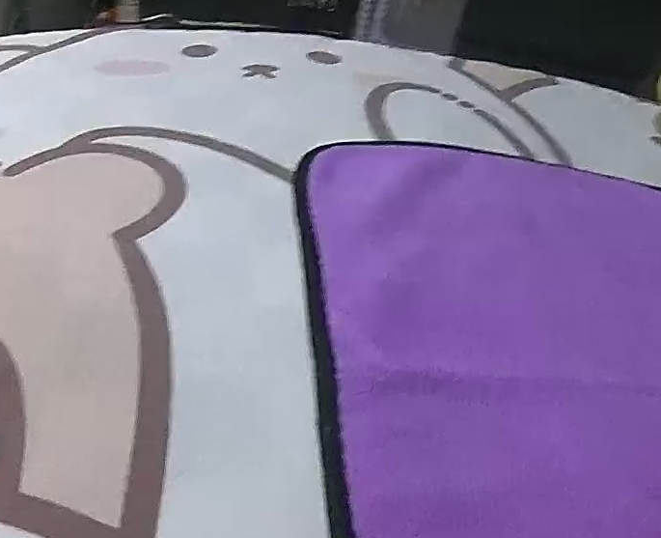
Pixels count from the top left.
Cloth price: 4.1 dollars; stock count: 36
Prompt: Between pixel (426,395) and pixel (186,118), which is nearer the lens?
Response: Pixel (426,395)

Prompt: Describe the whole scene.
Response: A plain purple cloth with a dark edge and a rounded corner lies on a pale surface printed with cartoon animals outlined in brown. A simple face with two eyes and pink cheeks shows near the top of the print. The background beyond the surface is dark and cluttered.

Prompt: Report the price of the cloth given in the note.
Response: The cloth's price is given as 4.1 dollars.

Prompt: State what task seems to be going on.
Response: Possibly handling or folding a cloth

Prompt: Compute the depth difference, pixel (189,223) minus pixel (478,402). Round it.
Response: 7 cm

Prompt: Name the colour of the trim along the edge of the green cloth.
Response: The trim is black, but the cloth is purple.

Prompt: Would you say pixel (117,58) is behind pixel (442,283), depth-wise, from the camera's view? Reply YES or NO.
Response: YES

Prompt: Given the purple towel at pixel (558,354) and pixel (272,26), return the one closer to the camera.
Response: The purple towel at pixel (558,354)

